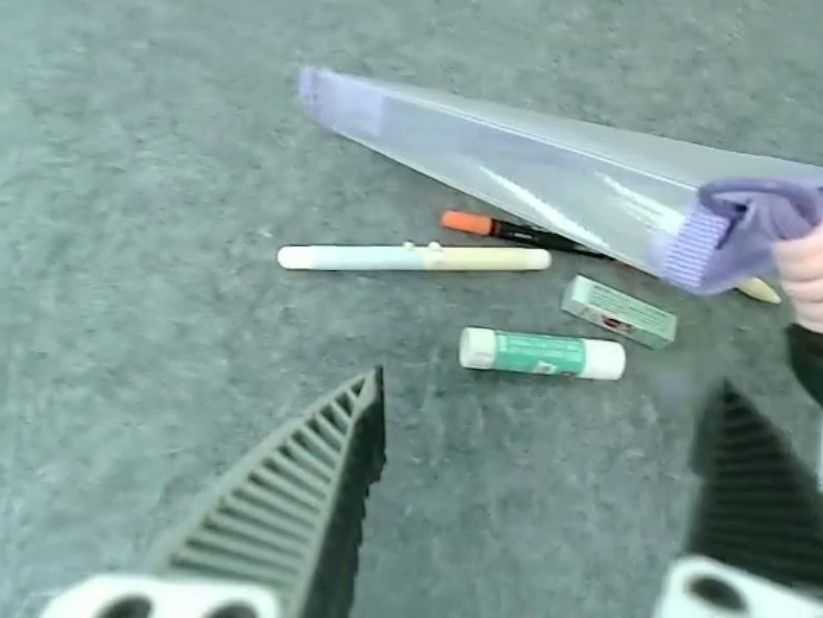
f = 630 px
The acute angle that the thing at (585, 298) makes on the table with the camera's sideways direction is 21°.
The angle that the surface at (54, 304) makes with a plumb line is 90°.
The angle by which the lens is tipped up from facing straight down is 23°.
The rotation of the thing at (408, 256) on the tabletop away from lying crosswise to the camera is 4°.
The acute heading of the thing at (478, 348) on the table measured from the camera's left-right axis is 3°.
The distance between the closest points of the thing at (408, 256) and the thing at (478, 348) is 3.4 cm.
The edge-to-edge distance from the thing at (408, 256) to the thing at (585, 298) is 1.5 cm.
